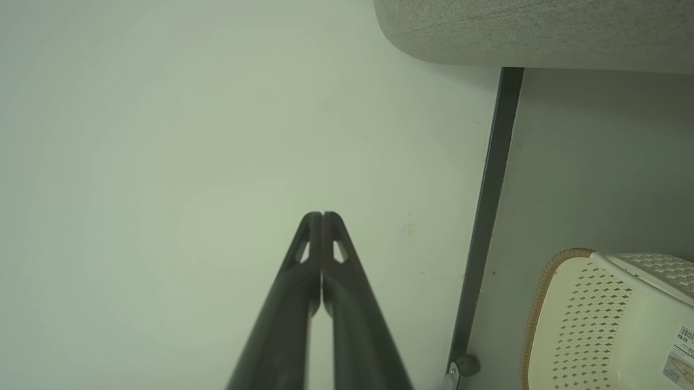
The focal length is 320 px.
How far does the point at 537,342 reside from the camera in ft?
1.573

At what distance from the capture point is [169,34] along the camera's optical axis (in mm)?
511

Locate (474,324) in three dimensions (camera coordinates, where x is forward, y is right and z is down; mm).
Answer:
(886, 357, 362)

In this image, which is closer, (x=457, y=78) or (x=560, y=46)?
(x=560, y=46)

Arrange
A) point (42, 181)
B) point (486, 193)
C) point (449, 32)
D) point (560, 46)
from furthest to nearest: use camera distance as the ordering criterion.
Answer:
point (486, 193), point (42, 181), point (449, 32), point (560, 46)

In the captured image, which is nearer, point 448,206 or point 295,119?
point 295,119

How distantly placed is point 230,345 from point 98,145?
21.72 inches

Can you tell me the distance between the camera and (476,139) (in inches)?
26.99

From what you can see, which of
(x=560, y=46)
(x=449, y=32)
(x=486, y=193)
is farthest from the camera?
(x=486, y=193)

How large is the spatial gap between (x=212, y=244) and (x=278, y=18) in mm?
454

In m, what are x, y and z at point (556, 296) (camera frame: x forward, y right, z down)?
(0.448, 0.296, 0.143)

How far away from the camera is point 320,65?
22.60 inches

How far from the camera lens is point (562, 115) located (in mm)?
570

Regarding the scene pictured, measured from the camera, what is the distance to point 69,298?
65.1cm

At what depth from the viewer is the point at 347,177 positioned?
668 millimetres

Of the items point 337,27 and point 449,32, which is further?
point 337,27

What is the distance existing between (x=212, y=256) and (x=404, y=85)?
0.529 metres

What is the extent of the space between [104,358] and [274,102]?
0.744 meters

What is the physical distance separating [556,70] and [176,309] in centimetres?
91.4

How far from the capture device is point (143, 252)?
64.8 cm

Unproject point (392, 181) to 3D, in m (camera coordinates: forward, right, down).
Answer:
(0.689, 0.096, -0.029)

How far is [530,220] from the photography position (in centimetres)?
65.9

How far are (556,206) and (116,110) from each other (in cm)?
80.0
